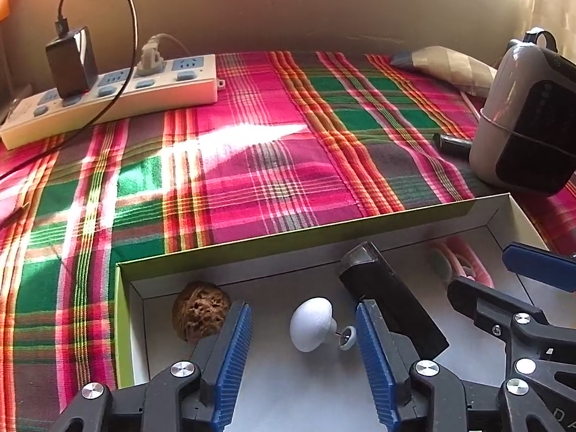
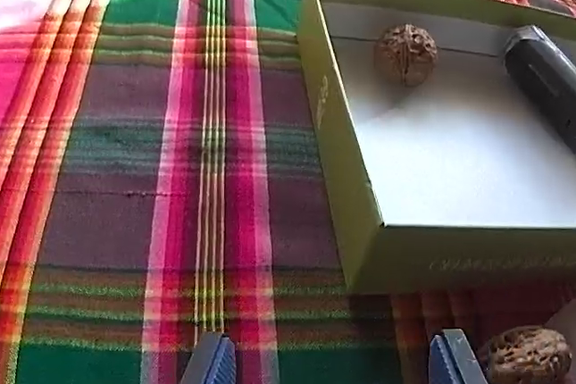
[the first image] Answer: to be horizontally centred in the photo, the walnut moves right.
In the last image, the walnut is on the right.
